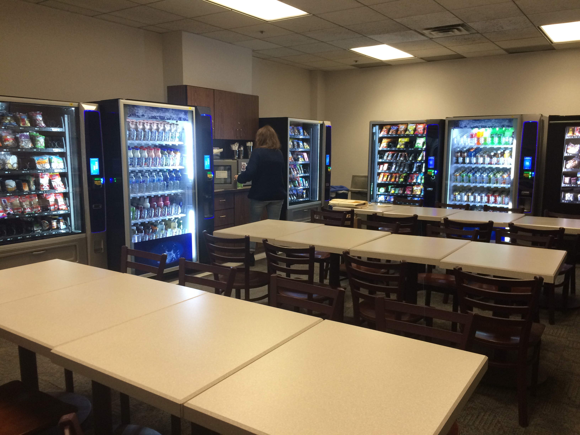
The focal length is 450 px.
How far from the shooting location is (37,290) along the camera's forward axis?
7.72 ft

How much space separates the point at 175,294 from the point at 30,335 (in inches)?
27.4

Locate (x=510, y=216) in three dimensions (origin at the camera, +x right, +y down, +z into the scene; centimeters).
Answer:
(238, -1, 490)

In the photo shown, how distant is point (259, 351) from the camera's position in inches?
64.6

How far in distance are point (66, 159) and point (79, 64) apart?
146 cm

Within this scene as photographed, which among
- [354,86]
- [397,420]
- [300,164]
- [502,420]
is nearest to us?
[397,420]

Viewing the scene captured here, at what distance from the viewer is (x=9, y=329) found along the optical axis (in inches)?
72.2

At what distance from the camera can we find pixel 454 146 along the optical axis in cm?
725

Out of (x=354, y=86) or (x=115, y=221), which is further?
(x=354, y=86)

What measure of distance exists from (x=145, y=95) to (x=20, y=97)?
2174 millimetres

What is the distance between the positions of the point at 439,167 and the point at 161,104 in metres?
4.35

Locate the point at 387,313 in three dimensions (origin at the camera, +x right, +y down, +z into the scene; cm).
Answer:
(64, 63, 299)

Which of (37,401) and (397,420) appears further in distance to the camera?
(37,401)

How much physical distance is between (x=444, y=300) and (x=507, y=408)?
193cm

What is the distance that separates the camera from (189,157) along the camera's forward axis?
547 cm

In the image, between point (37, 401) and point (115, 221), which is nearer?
point (37, 401)

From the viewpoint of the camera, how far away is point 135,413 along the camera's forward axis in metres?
2.71

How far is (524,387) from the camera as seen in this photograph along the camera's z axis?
2.54m

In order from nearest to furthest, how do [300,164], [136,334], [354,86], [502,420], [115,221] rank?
[136,334]
[502,420]
[115,221]
[300,164]
[354,86]

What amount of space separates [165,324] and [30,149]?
3.02m

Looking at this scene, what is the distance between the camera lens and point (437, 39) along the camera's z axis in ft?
21.1

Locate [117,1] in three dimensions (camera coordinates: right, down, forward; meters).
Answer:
(-1.79, -2.25, 4.73)

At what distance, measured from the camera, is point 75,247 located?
14.7 ft
